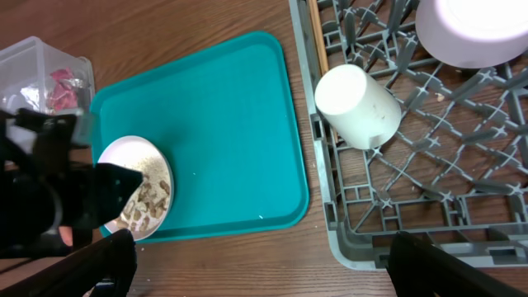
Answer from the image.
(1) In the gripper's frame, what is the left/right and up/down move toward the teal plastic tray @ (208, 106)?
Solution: Aligning the claw with the teal plastic tray @ (208, 106) in gripper coordinates takes 3.7 inches to the left and 2.1 inches down.
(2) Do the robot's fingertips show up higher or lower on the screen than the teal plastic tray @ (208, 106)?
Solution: In the picture, the robot's fingertips appear lower than the teal plastic tray @ (208, 106).
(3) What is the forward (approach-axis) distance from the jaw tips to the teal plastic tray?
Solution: In the pointing direction, the distance still to close between the jaws and the teal plastic tray is 14.5 inches.
